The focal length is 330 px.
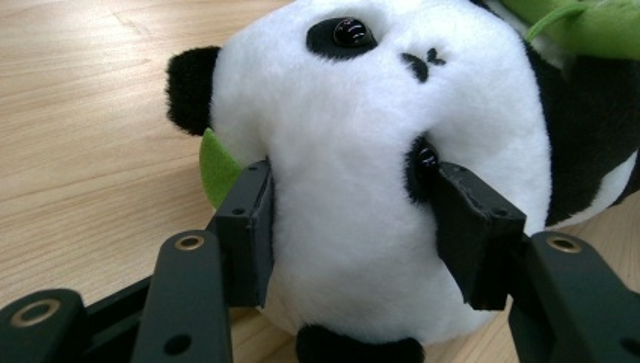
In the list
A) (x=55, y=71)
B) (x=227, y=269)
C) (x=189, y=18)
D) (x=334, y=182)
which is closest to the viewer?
(x=227, y=269)

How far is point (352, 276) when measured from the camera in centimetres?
9.6

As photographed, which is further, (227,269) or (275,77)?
(275,77)

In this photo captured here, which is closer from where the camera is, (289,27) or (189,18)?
(289,27)

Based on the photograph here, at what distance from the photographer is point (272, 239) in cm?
9.3

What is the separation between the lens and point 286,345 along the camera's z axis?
0.129 meters

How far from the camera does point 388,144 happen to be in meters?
0.092

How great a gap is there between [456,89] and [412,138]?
2.2 centimetres

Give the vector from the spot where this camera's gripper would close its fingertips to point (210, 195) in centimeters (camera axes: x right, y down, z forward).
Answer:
(-5.2, 0.4, 1.6)

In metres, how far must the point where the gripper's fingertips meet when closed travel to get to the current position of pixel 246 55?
0.058

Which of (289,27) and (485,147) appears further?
(289,27)

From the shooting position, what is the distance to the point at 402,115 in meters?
0.093

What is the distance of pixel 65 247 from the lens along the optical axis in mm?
126

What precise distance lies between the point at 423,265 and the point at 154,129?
148mm

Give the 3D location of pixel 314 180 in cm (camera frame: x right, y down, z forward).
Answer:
(-0.2, 0.0, 9.7)

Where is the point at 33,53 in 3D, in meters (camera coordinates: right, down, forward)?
(-0.154, -0.069, 0.175)

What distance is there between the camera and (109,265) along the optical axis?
0.127 meters

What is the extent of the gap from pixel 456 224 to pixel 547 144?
52mm

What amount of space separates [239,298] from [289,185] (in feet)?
0.106

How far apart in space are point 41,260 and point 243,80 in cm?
10.1

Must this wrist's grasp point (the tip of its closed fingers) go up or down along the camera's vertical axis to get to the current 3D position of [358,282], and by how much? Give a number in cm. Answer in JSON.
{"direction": "down", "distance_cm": 2.7}

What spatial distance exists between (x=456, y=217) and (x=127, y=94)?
17.9cm

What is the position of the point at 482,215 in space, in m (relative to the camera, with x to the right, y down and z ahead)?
(0.033, 0.007, 0.067)

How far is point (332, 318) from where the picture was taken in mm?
98

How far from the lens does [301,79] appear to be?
0.343ft

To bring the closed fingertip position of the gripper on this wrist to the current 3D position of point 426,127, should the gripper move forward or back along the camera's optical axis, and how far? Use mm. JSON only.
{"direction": "back", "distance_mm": 25}

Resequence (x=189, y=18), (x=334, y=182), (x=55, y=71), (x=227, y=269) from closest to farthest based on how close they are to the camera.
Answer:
(x=227, y=269) → (x=334, y=182) → (x=55, y=71) → (x=189, y=18)
